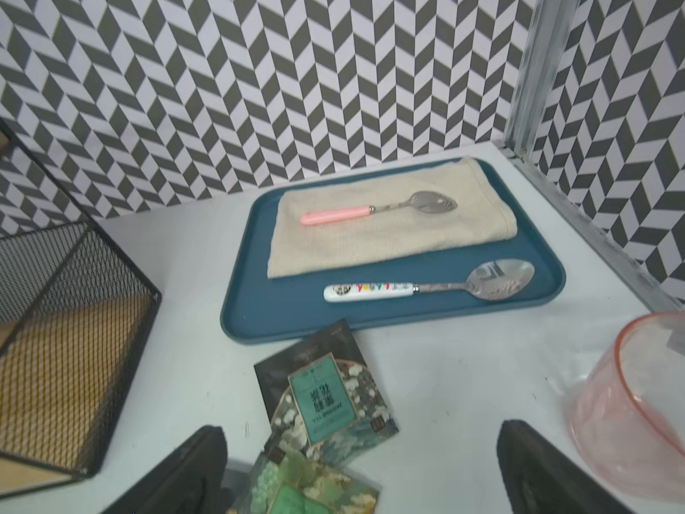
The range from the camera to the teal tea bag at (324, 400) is 8.2 in.
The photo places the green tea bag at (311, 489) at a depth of 6.7 in.
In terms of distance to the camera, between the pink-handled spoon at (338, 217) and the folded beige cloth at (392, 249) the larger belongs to the pink-handled spoon.
